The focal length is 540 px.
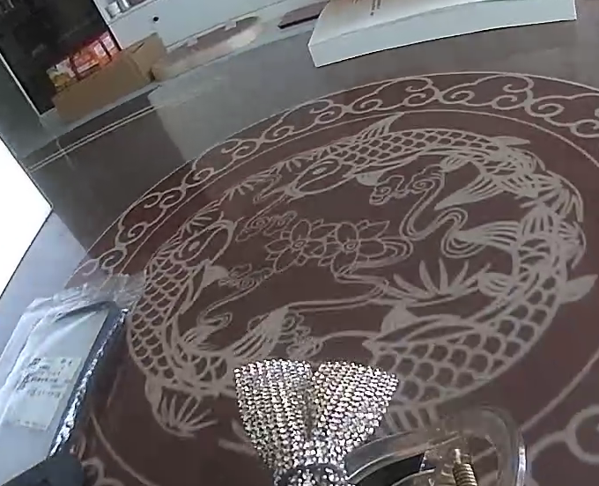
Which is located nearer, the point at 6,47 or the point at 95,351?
the point at 95,351

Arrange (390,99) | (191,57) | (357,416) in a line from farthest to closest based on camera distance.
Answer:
(191,57), (390,99), (357,416)

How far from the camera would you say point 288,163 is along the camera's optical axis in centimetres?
31.9

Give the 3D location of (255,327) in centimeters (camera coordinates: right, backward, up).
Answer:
(-1.9, -22.4, -3.4)

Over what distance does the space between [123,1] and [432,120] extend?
119.99 inches

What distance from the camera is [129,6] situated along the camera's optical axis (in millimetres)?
2824

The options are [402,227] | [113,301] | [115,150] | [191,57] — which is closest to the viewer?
[402,227]

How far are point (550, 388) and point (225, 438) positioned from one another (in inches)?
4.50

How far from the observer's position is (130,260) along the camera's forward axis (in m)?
0.313

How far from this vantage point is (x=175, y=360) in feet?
0.753

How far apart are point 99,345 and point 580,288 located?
21.5cm

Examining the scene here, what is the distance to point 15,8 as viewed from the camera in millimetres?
2864

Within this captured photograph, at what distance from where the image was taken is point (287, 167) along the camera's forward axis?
0.316 m

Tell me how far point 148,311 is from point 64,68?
3073mm

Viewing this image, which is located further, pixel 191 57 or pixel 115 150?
pixel 191 57

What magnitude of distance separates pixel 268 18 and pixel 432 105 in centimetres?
266.1

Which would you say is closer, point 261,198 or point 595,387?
point 595,387

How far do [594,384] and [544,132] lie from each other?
0.151 metres

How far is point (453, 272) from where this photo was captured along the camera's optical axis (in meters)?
0.203

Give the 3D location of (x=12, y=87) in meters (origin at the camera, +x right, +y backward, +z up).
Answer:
(-2.484, -4.114, 1.459)

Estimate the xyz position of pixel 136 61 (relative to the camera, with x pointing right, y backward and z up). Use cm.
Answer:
(-87.3, -268.0, 98.5)

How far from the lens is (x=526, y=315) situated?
17.4cm

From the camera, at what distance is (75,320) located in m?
0.276
